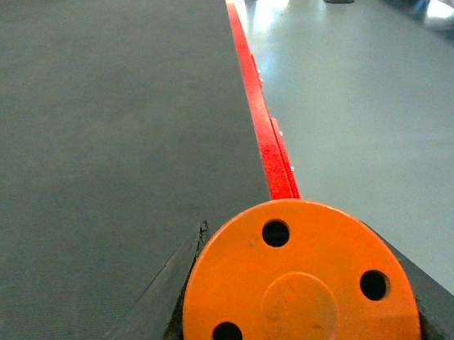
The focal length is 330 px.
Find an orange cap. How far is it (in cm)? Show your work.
Location: (295, 287)
Endpoints: (188, 284), (409, 284)
Size in the image = 409 - 188 = 221 px
Physical size ≈ 4.5 cm
Distance from the camera = focal length * physical size / size in the image = 330 * 4.5 / 221 = 6.7 cm
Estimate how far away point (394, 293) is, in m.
0.066
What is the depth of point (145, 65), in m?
0.702
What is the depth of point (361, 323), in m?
0.064
